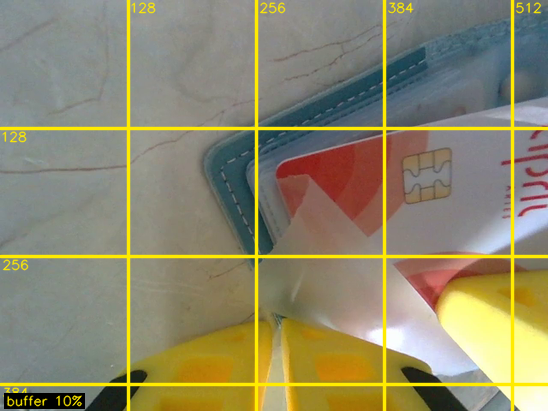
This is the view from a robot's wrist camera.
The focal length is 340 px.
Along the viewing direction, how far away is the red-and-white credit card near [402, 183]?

6.7 cm

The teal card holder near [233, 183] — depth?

7.2 cm

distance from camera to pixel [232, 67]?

6.5 cm

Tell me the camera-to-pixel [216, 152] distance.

6.8 cm

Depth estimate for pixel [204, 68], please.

6.2 cm

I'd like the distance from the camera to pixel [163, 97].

6.0 cm

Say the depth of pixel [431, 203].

6.9 cm

